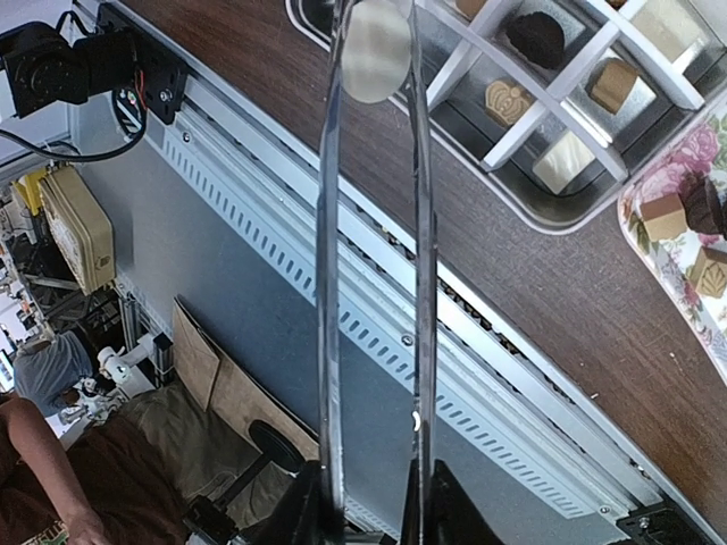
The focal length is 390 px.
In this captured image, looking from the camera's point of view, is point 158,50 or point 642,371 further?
point 158,50

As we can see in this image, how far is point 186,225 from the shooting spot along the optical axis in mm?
405

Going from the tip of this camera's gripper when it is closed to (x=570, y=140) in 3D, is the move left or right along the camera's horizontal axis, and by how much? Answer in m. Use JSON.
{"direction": "right", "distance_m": 0.095}

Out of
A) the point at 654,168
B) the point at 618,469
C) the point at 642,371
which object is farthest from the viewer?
the point at 618,469

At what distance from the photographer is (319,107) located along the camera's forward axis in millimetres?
249

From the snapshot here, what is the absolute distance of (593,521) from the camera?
30.3 cm

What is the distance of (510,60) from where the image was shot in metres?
0.133

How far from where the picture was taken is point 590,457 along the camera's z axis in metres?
0.272

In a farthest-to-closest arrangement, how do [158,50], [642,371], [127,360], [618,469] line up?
1. [127,360]
2. [158,50]
3. [618,469]
4. [642,371]

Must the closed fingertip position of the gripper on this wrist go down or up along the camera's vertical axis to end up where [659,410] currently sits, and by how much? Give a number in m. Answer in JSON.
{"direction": "down", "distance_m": 0.051}

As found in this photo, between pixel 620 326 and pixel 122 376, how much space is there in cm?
73.1

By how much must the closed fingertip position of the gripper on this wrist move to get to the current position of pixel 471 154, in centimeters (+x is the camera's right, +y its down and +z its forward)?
(4.5, -10.6, 7.3)

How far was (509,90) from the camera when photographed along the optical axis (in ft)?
0.541

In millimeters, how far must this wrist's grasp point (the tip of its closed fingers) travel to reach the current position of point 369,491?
494

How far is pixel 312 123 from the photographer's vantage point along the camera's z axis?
0.259 meters

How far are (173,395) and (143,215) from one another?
0.389 meters

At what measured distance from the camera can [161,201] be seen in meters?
0.412

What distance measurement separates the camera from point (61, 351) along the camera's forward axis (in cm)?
189.9

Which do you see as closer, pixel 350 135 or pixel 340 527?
pixel 340 527

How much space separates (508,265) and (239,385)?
1.432 ft

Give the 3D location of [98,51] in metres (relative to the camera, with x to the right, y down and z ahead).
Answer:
(-0.254, -0.204, 0.260)

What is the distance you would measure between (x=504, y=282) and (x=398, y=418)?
0.658 ft

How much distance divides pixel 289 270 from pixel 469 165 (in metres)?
0.222

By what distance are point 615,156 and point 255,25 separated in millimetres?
253

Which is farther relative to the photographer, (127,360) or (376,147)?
(127,360)

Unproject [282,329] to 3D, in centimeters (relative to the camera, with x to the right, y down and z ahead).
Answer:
(-9.1, 6.4, 39.6)

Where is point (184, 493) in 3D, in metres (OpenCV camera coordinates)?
(-0.320, 0.390, 0.541)
